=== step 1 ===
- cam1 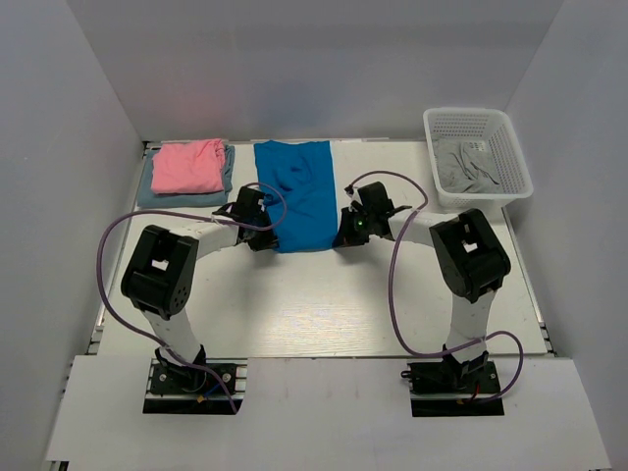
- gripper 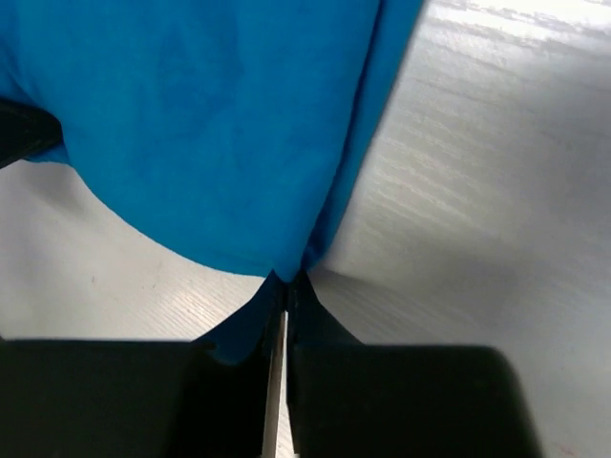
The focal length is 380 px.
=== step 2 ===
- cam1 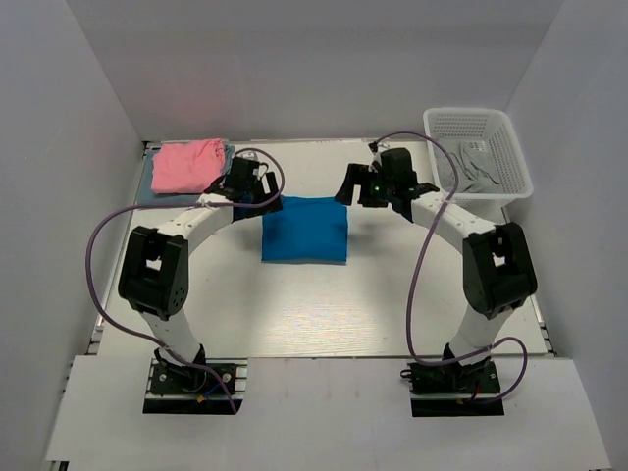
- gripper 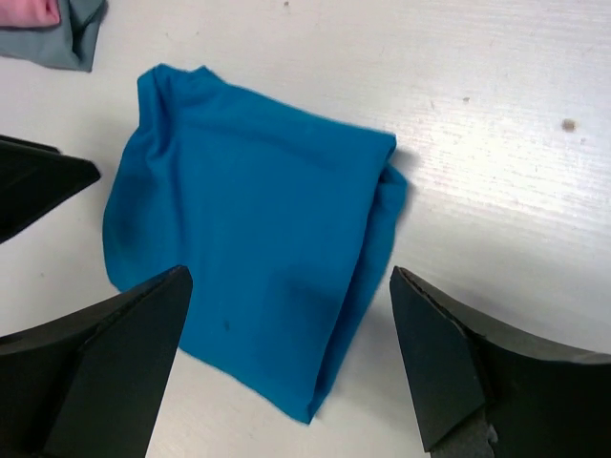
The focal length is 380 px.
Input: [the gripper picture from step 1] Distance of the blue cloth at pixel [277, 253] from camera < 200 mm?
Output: yep
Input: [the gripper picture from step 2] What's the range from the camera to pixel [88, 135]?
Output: 394 mm, roughly.
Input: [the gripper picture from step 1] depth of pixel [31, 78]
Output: Depth: 192 mm.
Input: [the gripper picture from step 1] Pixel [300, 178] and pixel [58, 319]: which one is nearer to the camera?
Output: It looks like pixel [300, 178] is nearer.
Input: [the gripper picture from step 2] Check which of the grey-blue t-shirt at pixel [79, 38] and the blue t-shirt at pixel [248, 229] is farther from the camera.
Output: the grey-blue t-shirt
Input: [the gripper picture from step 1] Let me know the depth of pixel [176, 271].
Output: Roughly 197 mm from the viewpoint.
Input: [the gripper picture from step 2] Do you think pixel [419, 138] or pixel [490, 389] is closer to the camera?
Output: Pixel [490, 389] is nearer.
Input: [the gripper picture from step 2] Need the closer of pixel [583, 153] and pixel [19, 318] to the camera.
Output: It looks like pixel [583, 153] is nearer.
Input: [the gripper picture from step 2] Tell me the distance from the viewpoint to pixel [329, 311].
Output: Its depth is about 231 mm.
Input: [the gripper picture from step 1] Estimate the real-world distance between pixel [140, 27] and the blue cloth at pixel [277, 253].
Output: Best guess: 102 mm.
